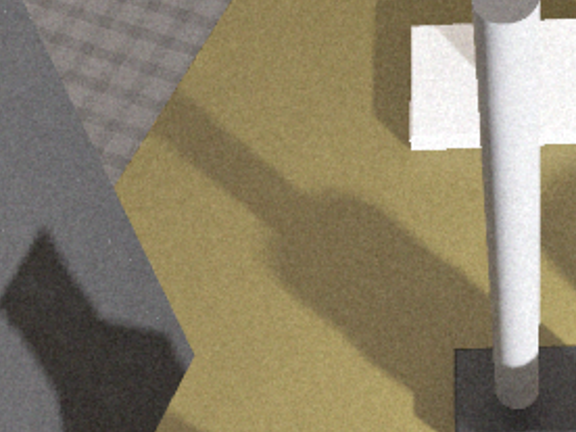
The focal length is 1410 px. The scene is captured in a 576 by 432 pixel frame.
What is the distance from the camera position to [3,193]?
0.54 metres

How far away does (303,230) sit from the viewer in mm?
912

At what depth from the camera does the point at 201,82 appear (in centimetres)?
98.9

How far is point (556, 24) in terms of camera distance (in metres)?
0.95

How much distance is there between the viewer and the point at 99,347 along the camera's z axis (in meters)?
0.65
